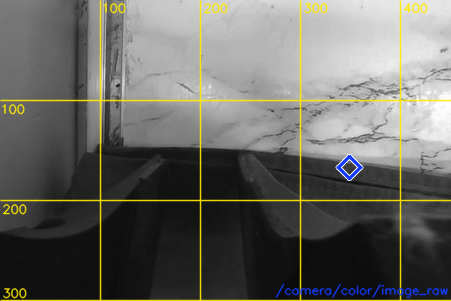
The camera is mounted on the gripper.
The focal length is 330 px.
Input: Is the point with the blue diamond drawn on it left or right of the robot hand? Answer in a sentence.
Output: Pretty sure it's right.
